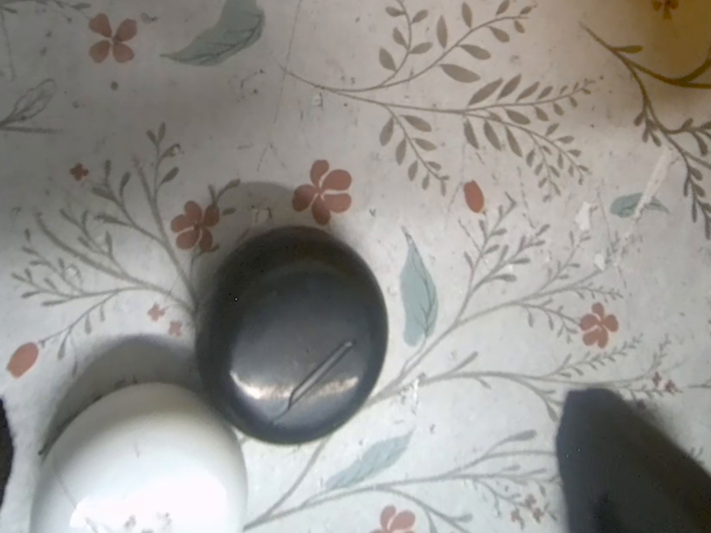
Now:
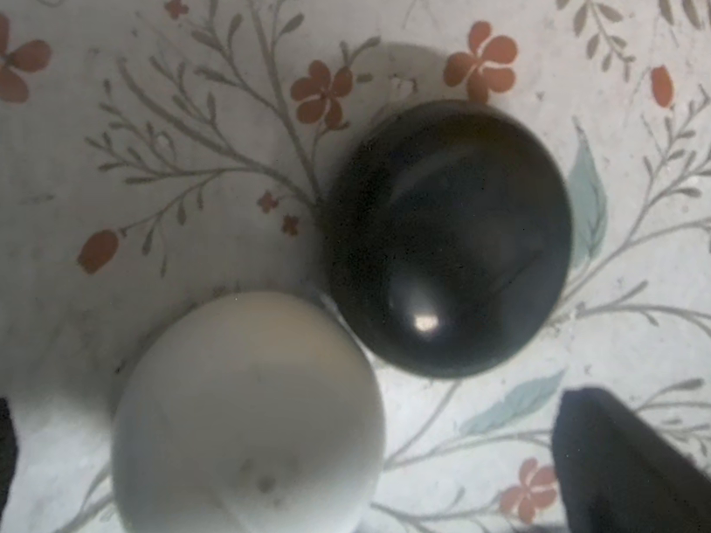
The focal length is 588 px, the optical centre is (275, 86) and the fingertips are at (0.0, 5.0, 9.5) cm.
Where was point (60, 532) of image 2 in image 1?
out of view
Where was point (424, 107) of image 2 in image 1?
[275, 230]
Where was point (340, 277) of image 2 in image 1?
[208, 369]
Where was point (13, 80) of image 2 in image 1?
out of view
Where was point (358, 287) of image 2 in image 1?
[216, 378]
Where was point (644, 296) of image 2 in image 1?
[475, 364]
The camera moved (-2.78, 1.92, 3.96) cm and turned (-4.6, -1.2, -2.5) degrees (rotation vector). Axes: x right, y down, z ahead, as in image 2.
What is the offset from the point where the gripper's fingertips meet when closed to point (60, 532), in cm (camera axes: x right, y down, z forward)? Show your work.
Same point in image 1: out of view, so can't triangulate
Depth ≈ 11.0 cm
Right of the camera ≈ -4.0 cm
Down from the camera ≈ 7.8 cm
Offset = (right, down, depth) - fingertips = (-4.0, 7.8, 11.0) - (0.0, 5.0, 9.5) = (-4.0, 2.8, 1.5) cm
Between the fingers? no
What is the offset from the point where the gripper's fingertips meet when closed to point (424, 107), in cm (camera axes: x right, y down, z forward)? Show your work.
Same point in image 1: (275, 230)
Lens distortion: small
Without the rotation = (275, 230) rotated by (4.6, 1.2, 2.5) degrees = (282, 181)
Shift in x = 282 - 424 = -142 px
Pixels from centre = 282 - 275 = 7 px
Depth = (focal length * move right - pixels from centre * move ahead) / shift = (588 * (-2.78) - 7 * 3.96) / (-142) = (-1634.64 - 27.72) / (-142) = -1662.36 / (-142) = 11.7 cm
Right of the camera = (x - centre x) * depth / focal length = (424 - 275) * 11.7 / 588 = 3.0 cm
Down from the camera = (y - centre y) * depth / focal length = (107 - 86) * 11.7 / 588 = 0.4 cm
Offset = (right, down, depth) - fingertips = (3.0, 0.4, 11.7) - (0.0, 5.0, 9.5) = (3.0, -4.6, 2.2) cm
Between the fingers? no
